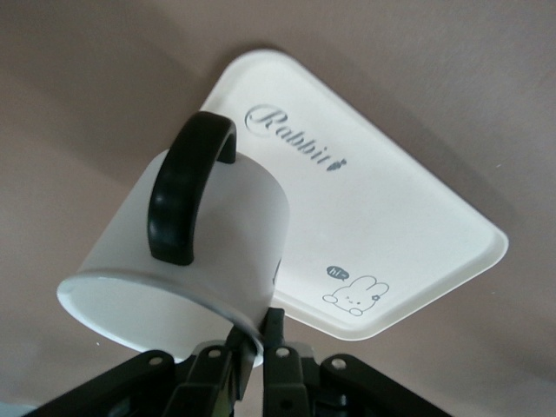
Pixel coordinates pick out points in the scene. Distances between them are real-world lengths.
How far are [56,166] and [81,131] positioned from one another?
4.5 centimetres

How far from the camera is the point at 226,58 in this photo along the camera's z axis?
22.6 cm

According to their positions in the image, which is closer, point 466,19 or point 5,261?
point 466,19

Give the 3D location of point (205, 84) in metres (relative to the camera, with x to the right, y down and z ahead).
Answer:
(-0.053, -0.090, 0.237)

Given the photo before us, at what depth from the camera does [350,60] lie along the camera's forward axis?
0.225 m

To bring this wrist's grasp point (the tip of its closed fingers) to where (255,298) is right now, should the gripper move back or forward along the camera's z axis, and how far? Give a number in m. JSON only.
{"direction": "back", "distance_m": 0.028}

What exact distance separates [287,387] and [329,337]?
0.360 meters

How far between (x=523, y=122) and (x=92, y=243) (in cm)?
39.2

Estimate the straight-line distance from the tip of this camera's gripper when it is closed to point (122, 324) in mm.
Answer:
71

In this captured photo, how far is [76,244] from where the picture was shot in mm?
337

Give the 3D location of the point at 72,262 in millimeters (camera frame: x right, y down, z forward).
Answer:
(-220, 53, 353)

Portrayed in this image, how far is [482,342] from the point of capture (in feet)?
1.418

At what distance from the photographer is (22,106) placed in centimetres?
24.9

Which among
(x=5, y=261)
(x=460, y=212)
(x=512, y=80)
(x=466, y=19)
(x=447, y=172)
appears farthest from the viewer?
(x=5, y=261)

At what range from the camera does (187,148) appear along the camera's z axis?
4.42 inches

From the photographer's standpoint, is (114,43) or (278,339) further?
(114,43)

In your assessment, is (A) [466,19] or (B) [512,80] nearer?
(A) [466,19]

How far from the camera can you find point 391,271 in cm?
35.0

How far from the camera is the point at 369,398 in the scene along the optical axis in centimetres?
9.4

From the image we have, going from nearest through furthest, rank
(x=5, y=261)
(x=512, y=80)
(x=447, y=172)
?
(x=512, y=80) < (x=447, y=172) < (x=5, y=261)

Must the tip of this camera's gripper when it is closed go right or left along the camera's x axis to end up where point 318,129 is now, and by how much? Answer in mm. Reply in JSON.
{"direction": "right", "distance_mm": 39}

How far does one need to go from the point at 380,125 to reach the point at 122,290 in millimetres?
206

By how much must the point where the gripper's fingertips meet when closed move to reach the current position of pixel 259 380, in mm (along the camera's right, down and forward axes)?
(-22, 193, 343)

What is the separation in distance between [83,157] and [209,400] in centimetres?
25.4

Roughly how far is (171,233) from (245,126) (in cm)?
16.2

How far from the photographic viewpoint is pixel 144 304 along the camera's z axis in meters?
0.181

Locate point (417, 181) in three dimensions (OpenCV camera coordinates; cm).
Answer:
(11.4, -2.6, 28.0)
